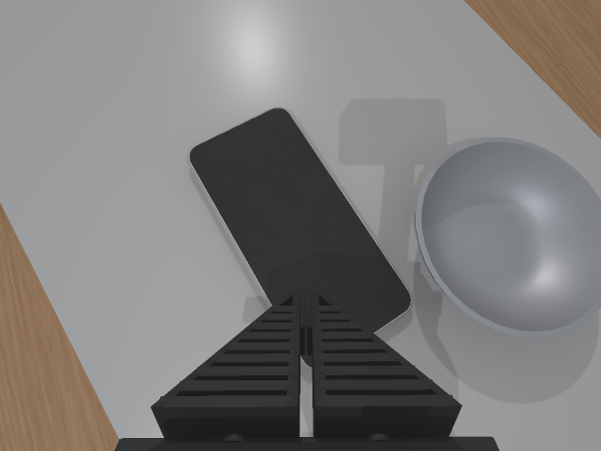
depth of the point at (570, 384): 180 mm
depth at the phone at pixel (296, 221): 188 mm
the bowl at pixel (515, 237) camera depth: 197 mm
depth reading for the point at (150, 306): 181 mm
